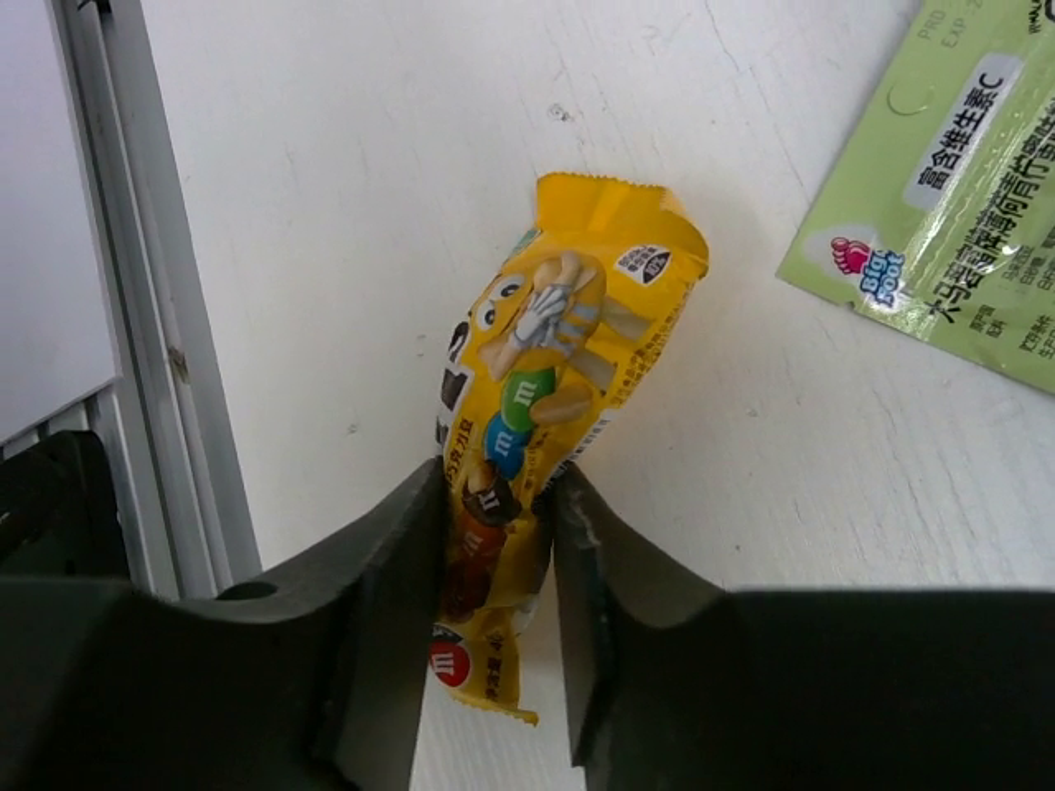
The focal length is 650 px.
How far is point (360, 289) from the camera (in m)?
0.19
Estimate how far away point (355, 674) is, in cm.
7.1
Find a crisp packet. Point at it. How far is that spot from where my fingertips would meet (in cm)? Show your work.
Where the fingertips would meet: pixel (500, 477), depth ≈ 14.9 cm
Crisp packet: pixel (566, 330), depth ≈ 11.4 cm
Ahead = object depth − fingertip depth = 11.4 − 14.9 = -3.5 cm
Right of the fingertips ≈ 1.3 cm
Down from the fingertips ≈ -3.0 cm
Straight-line distance = √(ahead² + right² + down²) = √((-3.5)² + 1.3² + (-3.0)²) = 4.8 cm
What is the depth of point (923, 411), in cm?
13.3
